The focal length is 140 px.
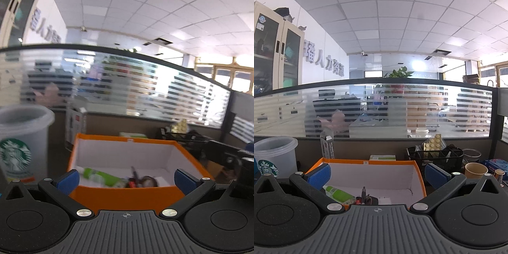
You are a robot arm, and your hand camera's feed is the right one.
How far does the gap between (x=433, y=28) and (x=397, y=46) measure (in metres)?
1.613

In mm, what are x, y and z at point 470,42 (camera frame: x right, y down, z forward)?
(2424, -2299, 2924)

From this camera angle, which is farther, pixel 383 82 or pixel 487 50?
pixel 487 50

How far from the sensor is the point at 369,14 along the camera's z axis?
7.012 ft

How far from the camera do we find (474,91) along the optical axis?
483mm

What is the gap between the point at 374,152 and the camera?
538 mm

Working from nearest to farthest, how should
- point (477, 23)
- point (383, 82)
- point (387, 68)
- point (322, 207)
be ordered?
point (322, 207), point (383, 82), point (477, 23), point (387, 68)

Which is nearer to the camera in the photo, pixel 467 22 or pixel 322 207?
pixel 322 207

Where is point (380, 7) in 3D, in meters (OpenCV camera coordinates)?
(0.007, -2.085, 1.923)

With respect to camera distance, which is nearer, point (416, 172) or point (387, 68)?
point (416, 172)

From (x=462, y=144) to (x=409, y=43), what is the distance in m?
4.047

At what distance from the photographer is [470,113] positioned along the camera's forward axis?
50.1 centimetres

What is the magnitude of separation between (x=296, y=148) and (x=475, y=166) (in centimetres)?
68.3

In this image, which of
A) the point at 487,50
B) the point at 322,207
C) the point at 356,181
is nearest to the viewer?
the point at 322,207

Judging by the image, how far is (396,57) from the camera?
476.5 centimetres

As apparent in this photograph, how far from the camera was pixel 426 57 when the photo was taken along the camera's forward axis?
15.630 feet

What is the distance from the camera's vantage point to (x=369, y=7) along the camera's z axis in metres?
1.881

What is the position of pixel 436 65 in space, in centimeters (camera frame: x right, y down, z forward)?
(206.9, -228.0, 482.4)

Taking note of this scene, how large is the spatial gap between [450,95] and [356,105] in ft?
1.145

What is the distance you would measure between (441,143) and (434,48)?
14.839 feet

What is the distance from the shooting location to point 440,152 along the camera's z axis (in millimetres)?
479

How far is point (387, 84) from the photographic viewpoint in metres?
0.494

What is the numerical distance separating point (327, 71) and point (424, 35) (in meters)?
2.532
